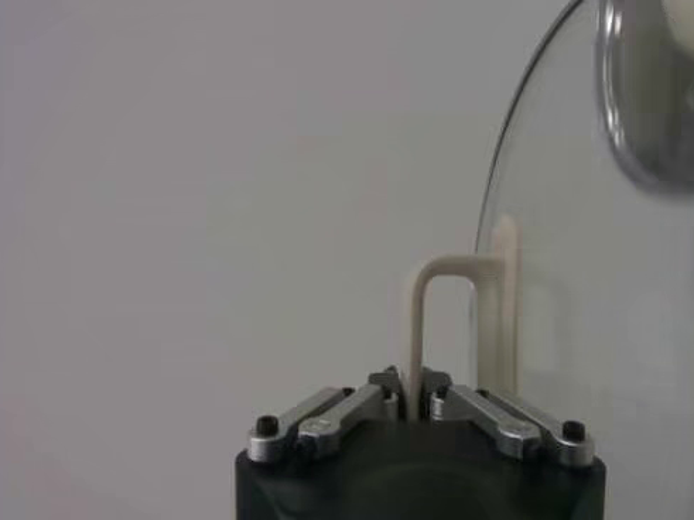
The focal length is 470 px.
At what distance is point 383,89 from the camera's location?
21.60 inches

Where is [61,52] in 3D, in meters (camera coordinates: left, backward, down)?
(0.348, -0.600, -0.254)

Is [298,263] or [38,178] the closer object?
[298,263]

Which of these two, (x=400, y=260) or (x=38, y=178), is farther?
(x=38, y=178)

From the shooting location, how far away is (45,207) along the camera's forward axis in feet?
1.999

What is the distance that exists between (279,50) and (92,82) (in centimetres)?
23.3

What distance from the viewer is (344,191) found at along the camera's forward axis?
0.554m

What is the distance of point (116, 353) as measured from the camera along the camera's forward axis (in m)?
0.595

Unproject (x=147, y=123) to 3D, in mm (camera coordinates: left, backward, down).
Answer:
(240, -586, -165)

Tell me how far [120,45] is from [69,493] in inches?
21.84

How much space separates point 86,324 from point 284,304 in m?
0.253

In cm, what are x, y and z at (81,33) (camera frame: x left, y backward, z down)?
(32.3, -59.6, -27.7)

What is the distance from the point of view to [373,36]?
551 mm

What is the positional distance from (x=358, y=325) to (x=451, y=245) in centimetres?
14.6

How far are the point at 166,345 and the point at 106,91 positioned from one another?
12.53 inches

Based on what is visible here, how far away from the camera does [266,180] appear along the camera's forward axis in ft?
1.864

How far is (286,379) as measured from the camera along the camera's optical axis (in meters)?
0.561

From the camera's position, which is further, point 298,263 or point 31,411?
point 31,411

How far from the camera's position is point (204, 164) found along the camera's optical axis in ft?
1.899

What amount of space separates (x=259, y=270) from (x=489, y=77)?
35.5cm

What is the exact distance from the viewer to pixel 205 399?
22.59 inches
